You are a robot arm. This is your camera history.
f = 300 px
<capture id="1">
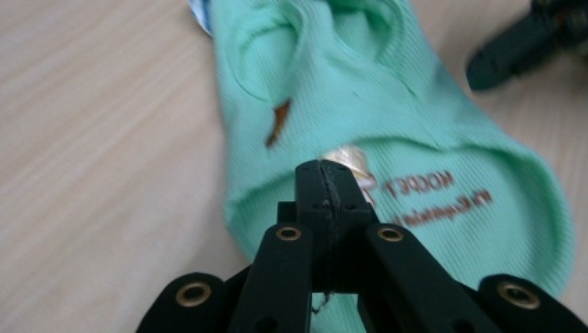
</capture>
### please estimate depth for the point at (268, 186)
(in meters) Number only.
0.13

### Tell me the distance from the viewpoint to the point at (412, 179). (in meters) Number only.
0.16

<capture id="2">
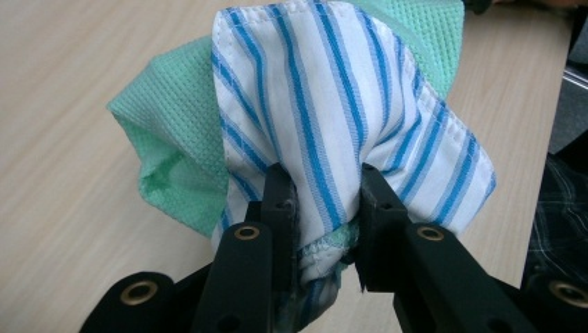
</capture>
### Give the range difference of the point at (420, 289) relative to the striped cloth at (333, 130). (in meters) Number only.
-0.02

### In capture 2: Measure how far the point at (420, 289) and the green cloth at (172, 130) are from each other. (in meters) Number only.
0.09

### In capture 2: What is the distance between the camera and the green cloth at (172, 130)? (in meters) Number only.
0.11

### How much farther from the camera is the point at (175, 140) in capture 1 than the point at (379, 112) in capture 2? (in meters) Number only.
0.08

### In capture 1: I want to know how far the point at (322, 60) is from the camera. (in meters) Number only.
0.17

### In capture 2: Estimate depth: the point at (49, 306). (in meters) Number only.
0.19

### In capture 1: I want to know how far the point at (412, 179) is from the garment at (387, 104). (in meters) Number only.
0.04

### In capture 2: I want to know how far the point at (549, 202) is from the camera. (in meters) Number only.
0.36

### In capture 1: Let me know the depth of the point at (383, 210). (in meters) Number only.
0.15

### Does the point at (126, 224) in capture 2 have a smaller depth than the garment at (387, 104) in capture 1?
no

